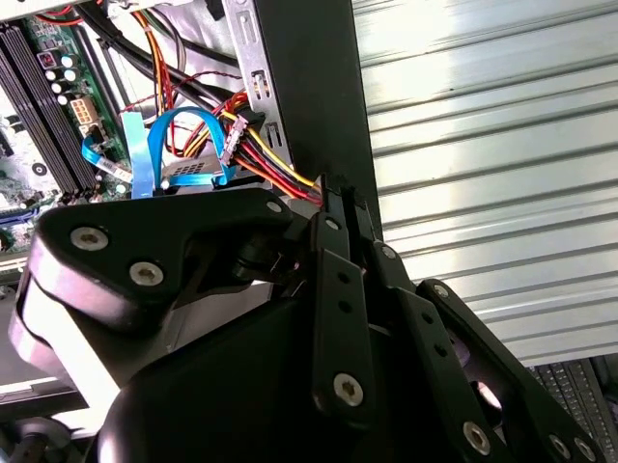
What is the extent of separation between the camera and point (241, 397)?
0.211ft

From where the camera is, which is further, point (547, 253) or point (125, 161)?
point (547, 253)

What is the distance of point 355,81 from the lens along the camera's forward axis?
157 mm

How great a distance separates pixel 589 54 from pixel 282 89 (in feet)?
1.004

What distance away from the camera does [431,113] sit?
1.113 feet

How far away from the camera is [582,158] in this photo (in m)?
0.363

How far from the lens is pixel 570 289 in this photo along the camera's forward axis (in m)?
0.444

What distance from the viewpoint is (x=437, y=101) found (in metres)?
0.334

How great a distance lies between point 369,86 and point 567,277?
1.058 ft

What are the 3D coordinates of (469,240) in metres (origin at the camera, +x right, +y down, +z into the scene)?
(0.174, 0.012, 0.409)

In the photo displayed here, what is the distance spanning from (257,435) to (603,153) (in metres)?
0.432

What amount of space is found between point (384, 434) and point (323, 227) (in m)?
0.066

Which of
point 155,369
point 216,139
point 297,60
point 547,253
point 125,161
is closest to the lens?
point 155,369

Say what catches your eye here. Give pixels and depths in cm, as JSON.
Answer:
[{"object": "computer case", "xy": [314, 87], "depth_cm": 15.9}]

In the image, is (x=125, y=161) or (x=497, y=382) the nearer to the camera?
(x=497, y=382)

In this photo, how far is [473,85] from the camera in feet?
1.075

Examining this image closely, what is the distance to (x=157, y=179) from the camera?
0.152 metres

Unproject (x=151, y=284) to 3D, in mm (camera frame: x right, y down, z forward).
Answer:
(-29, 10, 71)
